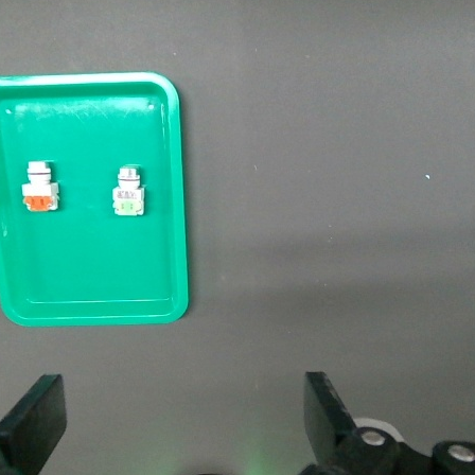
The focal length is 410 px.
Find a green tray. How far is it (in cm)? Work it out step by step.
Location: (77, 264)
Endpoints: (72, 76), (83, 324)
Apparent size = sqrt((83 - 72)^2 + (324 - 76)^2) = 248 px
True size: about 33.0 cm
Depth = focal length * true size / apparent size = 410 * 33.0 / 248 = 54.6 cm
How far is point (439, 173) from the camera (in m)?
0.552
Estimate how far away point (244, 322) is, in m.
0.608
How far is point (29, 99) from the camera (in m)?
0.527
